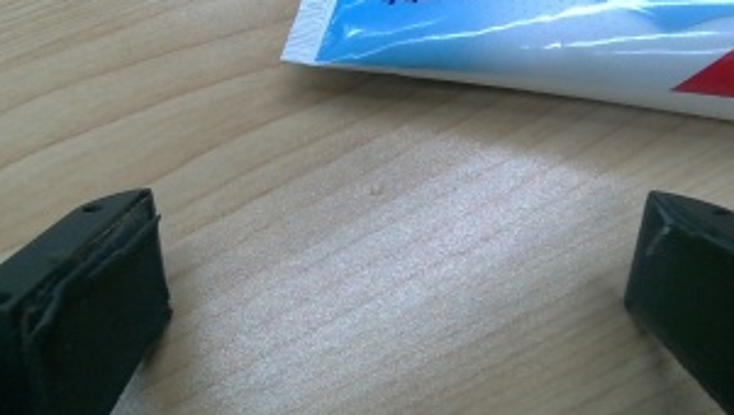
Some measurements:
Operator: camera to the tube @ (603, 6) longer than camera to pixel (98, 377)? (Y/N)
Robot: Y.
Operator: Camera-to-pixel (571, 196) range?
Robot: 11.1 cm.
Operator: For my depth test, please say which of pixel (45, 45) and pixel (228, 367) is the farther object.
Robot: Pixel (45, 45).
